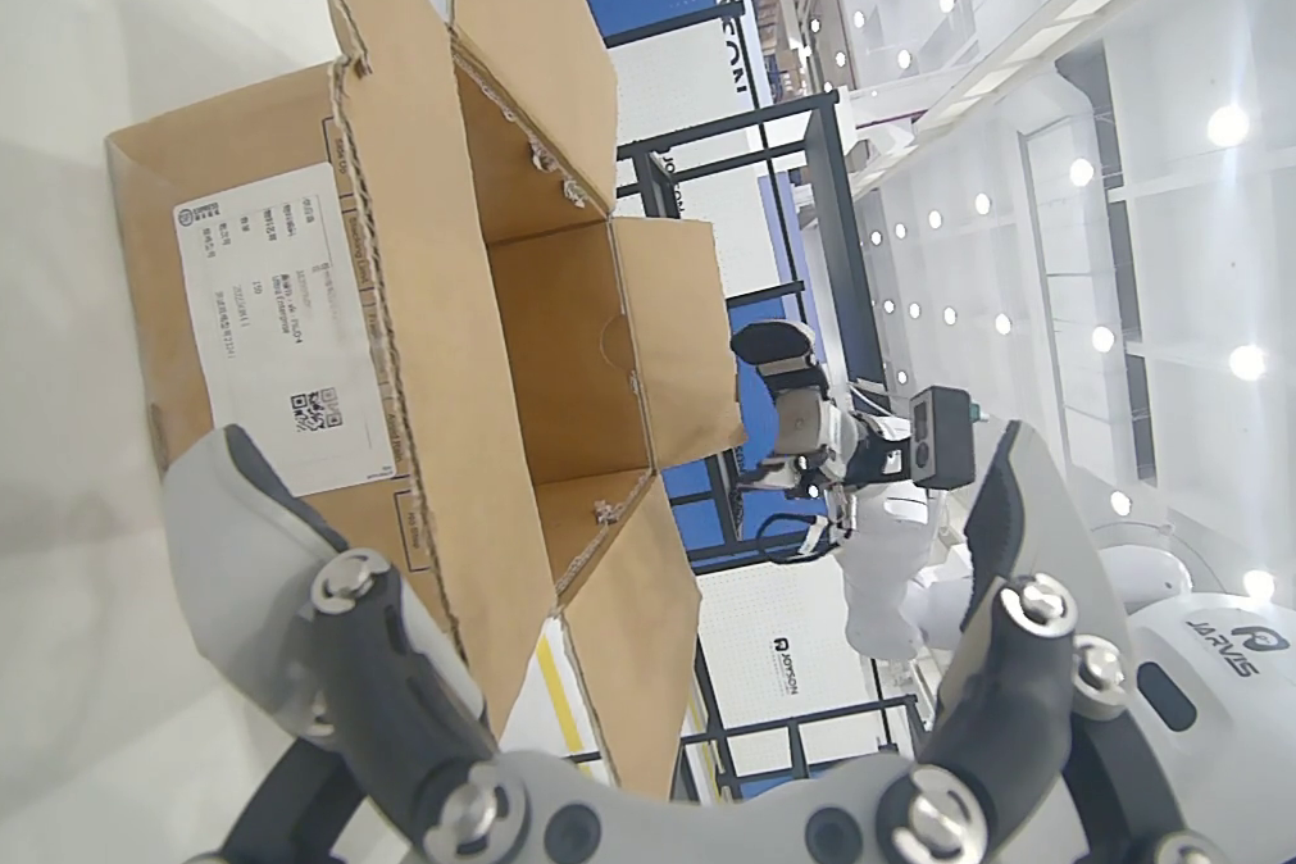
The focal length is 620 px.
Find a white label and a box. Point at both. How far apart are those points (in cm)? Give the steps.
White label: pixel (273, 295), depth ≈ 24.2 cm
Box: pixel (450, 192), depth ≈ 17.3 cm
Offset across the image ≈ 10.4 cm
Depth offset = 24.2 - 17.3 = 6.9 cm
Total distance = sqrt(offset across the image^2 + depth offset^2) = sqrt(10.4^2 + 6.9^2) = 12.5 cm
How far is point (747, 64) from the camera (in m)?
3.071
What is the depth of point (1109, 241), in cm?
484.6
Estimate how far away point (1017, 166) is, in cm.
538.2
